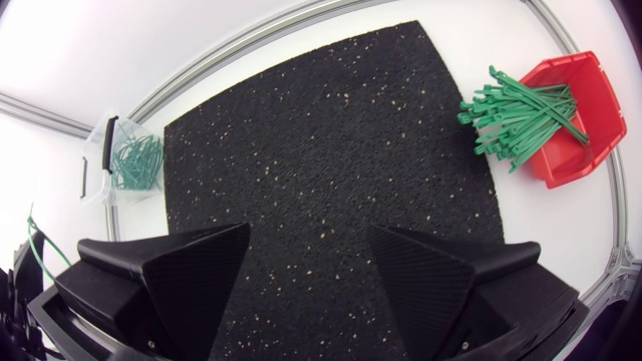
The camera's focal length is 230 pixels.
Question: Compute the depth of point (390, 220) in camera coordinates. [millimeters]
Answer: 280mm

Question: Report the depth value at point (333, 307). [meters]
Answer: 0.282m

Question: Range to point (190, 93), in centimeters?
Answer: 47.9cm

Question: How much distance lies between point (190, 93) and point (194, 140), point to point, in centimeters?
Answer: 14.8cm

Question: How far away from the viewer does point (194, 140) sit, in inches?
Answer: 16.7in

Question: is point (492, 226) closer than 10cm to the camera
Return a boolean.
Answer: false

